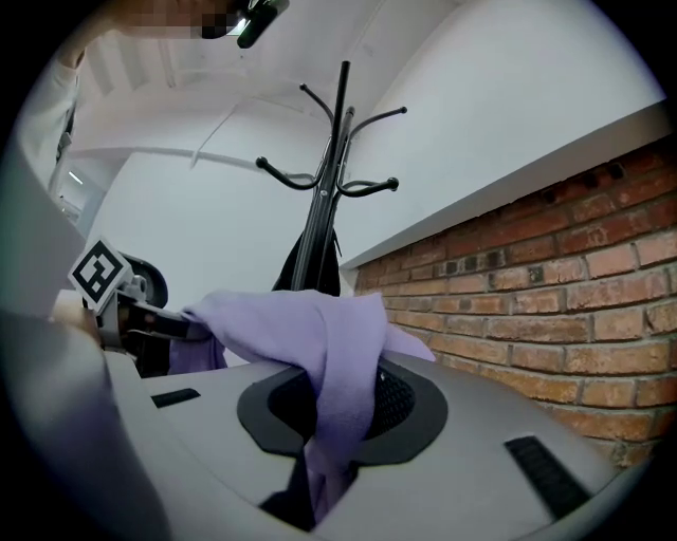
range to pixel (261, 188):
112.8 cm
pixel (204, 249) camera distance:
91.7 cm
d(pixel (261, 188), pixel (242, 146)):
50.8 cm
depth at pixel (425, 329):
47.4 cm
pixel (242, 146)/pixel (444, 360) closer to camera:
Pixel (444, 360)
